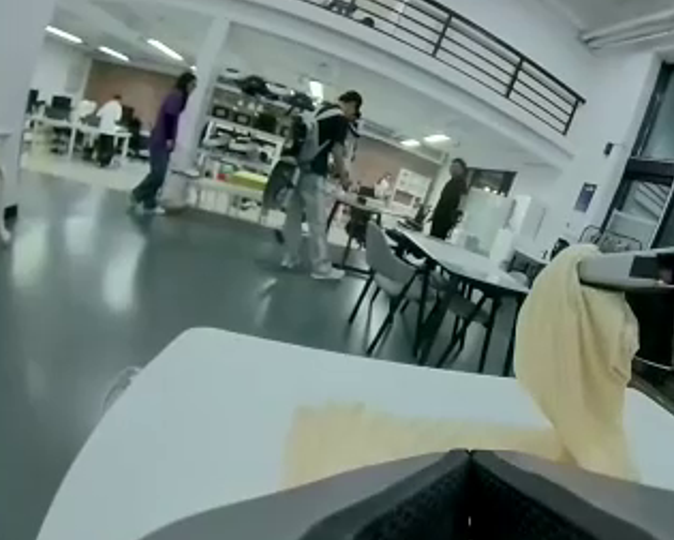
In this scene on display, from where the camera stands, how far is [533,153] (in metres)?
4.463

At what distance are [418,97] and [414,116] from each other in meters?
1.083

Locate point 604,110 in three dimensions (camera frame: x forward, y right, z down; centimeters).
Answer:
(364.3, 392.7, -270.7)

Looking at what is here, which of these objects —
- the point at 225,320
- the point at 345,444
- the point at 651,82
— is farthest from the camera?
the point at 651,82

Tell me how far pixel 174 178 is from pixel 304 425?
14.761 feet

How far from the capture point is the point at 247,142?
14.712 ft

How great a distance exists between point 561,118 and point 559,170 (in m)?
0.919

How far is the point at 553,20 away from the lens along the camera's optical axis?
384.8 centimetres

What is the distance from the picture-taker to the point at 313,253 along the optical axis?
3203 millimetres

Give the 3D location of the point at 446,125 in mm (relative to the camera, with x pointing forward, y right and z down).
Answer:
(5232, 1747, -2577)

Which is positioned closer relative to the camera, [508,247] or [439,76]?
[439,76]

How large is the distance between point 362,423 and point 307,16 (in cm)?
477.2

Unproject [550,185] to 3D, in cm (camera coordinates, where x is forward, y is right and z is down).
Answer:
(460.7, 351.1, -155.1)

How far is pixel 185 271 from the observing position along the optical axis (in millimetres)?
2670

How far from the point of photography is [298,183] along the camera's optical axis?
119.65 inches

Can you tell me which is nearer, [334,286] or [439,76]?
[334,286]

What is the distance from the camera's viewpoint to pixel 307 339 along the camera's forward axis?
2.125 metres

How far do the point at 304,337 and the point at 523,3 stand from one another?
580.3 centimetres

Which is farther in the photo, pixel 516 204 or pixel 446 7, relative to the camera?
pixel 516 204

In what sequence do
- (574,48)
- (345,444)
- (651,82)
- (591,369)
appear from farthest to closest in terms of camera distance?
(574,48) → (651,82) → (345,444) → (591,369)

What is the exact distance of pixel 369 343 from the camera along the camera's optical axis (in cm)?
223.4

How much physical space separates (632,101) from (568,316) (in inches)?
216.04

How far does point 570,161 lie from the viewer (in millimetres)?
4242
